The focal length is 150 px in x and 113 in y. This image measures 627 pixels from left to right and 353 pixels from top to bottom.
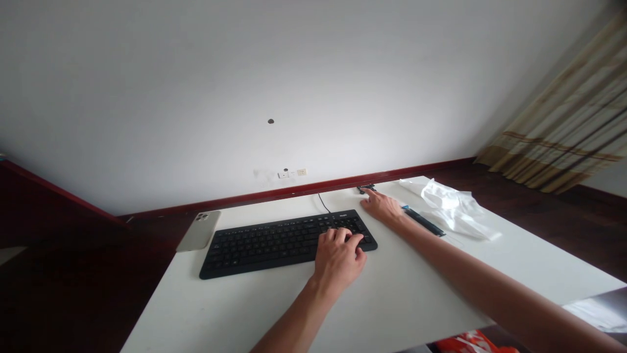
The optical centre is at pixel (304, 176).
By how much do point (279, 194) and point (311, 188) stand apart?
1.204ft

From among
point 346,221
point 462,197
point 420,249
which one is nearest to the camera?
point 420,249

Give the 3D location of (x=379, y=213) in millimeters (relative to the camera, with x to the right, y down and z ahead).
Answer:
(216, 143, 439)

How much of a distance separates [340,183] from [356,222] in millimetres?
1378

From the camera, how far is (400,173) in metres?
1.86

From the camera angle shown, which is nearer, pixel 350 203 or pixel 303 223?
pixel 303 223

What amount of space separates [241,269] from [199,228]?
24.4 centimetres

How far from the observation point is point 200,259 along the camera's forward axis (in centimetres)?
39.8

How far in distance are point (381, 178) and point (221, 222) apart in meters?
1.80

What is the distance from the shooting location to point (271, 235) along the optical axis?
0.42 metres

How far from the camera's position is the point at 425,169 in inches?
70.03

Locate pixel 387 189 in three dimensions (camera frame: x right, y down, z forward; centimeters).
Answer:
(31.0, 6.9, 56.9)

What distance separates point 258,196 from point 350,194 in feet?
4.16

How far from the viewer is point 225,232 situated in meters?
0.44

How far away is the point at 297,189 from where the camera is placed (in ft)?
5.50

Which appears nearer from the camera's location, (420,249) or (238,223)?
(420,249)

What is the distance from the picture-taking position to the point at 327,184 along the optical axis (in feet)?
5.68

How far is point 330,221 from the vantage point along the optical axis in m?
0.44

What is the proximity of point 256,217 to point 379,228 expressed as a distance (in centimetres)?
36.9

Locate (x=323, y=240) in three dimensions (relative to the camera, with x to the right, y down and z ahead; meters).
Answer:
(0.043, 0.200, 0.357)

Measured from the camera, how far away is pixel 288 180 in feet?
4.99

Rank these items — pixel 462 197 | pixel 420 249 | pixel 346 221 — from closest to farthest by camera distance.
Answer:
pixel 420 249 < pixel 346 221 < pixel 462 197

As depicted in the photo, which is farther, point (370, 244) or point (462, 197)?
point (462, 197)
